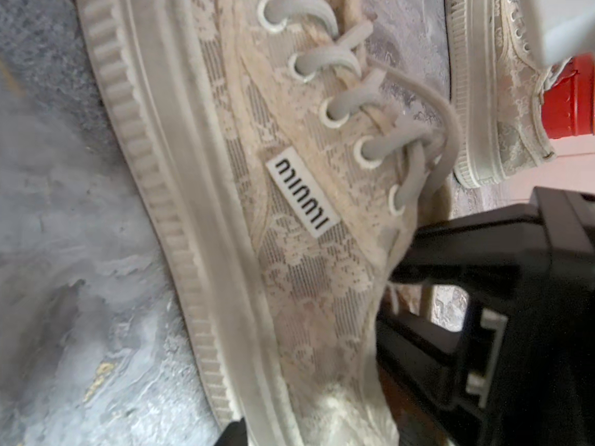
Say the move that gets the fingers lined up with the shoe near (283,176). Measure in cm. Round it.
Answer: Left: 1 centimetre, up: 6 centimetres
